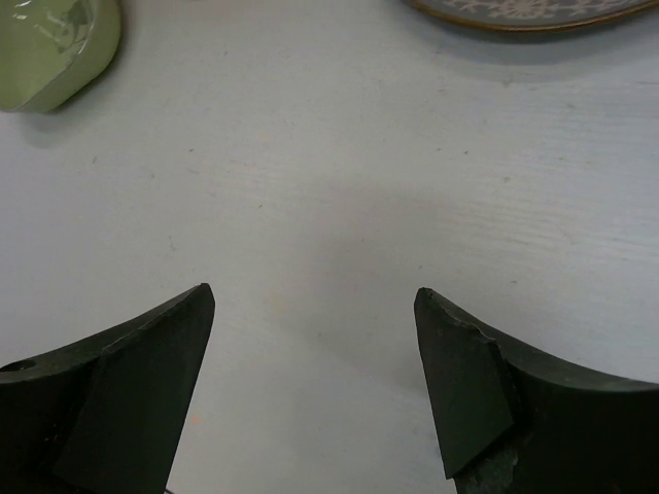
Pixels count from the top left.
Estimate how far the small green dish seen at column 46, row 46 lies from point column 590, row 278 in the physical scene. 44.0 cm
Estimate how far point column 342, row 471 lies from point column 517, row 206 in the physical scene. 16.5 cm
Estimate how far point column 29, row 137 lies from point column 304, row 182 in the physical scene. 28.2 cm
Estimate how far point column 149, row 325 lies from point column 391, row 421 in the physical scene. 14.8 cm
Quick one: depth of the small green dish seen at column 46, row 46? 34.5 cm
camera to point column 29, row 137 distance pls 35.2 cm
